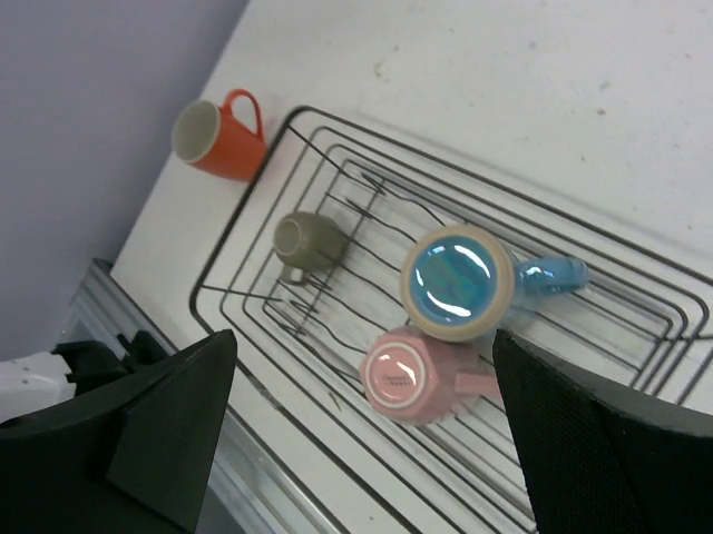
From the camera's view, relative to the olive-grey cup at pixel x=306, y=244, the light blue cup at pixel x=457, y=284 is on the right.
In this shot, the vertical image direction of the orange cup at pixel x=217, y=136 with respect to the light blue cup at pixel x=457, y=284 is up.
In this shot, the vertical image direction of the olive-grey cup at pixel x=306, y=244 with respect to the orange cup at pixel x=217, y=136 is down.
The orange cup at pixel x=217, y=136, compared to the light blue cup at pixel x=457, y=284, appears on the left side in the image.
